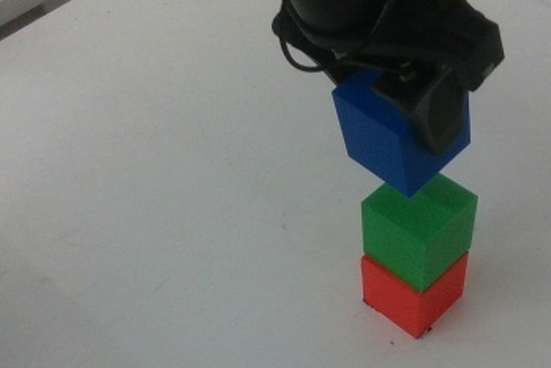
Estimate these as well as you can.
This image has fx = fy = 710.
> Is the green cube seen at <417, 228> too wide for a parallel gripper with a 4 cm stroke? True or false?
true
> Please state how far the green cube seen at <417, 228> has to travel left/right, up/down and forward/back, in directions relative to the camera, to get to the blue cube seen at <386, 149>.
2.2 cm left, 3.5 cm up, 5.2 cm back
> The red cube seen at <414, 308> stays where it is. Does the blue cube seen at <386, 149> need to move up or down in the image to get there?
down
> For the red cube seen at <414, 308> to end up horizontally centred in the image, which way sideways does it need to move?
left
